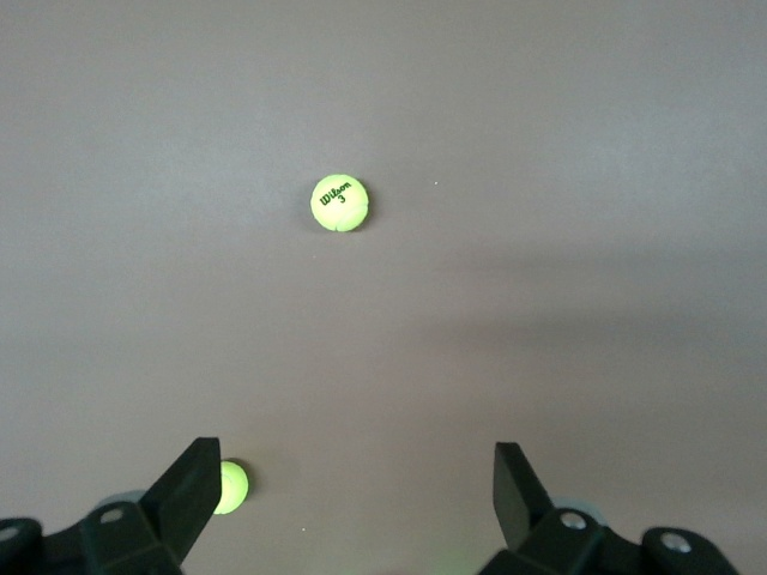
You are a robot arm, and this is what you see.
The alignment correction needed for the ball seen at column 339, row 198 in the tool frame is 1.8in to the left and 5.4in up.
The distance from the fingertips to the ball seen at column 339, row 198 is 16.2in.
